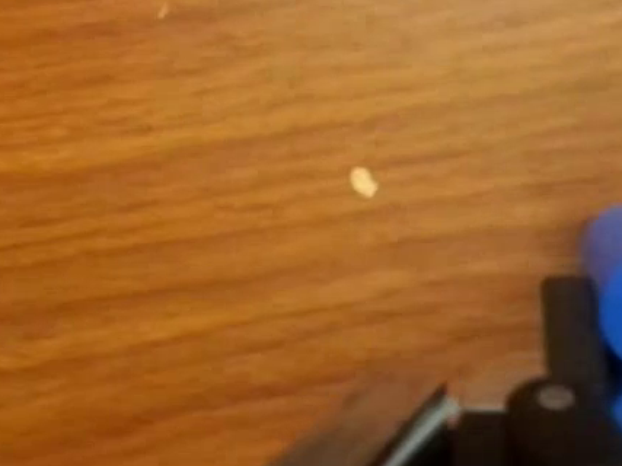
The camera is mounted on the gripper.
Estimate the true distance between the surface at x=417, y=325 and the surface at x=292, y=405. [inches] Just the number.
1.3
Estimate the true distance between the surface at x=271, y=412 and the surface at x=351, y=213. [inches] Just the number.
1.8
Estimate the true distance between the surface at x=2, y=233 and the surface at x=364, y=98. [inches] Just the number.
3.2
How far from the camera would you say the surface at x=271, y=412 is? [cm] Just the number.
22.5
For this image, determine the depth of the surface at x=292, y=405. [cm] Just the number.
22.3
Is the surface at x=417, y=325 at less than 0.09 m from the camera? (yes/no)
no
